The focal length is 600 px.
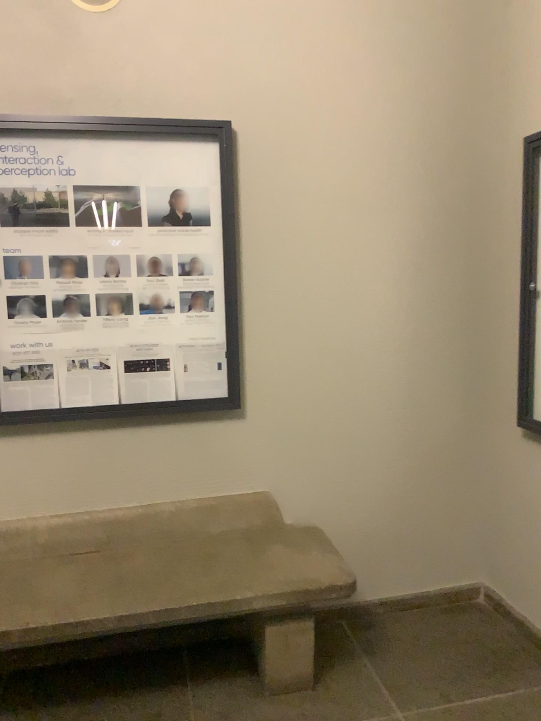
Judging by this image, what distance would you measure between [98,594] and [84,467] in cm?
53

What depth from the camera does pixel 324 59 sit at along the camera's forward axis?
7.84ft

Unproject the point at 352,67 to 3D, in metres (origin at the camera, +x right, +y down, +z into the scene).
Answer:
(0.34, -1.15, 2.41)

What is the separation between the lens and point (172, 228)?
2.33 metres

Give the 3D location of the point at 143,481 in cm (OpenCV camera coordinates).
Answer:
(-51, 52, 242)

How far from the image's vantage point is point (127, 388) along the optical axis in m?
2.35

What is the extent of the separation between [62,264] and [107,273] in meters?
0.17

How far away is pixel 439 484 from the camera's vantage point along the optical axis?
2.69m

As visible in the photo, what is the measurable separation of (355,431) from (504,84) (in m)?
1.55

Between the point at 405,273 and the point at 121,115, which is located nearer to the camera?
the point at 121,115

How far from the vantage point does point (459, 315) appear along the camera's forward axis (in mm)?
2625

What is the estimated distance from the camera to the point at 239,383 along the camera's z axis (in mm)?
2463

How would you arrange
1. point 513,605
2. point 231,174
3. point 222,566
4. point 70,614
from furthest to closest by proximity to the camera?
point 513,605, point 231,174, point 222,566, point 70,614

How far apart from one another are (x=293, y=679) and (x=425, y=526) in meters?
0.91

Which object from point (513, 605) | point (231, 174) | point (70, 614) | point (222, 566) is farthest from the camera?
point (513, 605)

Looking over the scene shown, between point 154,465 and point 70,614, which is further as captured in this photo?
point 154,465

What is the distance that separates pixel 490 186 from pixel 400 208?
0.40m

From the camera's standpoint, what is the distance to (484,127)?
2512 mm

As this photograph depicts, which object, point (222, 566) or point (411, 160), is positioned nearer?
point (222, 566)

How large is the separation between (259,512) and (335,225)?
123 cm

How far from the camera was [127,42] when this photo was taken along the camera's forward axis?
7.32 feet

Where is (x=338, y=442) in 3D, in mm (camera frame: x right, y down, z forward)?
(296, 386, 2570)

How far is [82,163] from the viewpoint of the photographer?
224cm
